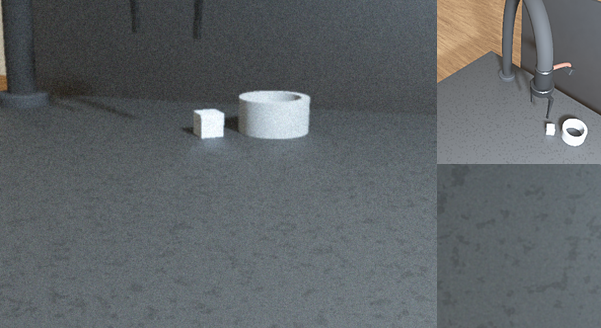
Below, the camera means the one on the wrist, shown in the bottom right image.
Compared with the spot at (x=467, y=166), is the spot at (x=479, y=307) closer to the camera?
No

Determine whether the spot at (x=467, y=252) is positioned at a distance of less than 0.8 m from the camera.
Yes

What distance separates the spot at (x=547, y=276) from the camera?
Approximately 0.321 m.

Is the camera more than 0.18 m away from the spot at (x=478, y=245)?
Yes

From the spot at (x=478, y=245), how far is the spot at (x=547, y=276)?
Roughly 0.051 m.

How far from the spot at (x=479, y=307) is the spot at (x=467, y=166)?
I get 0.101 m.

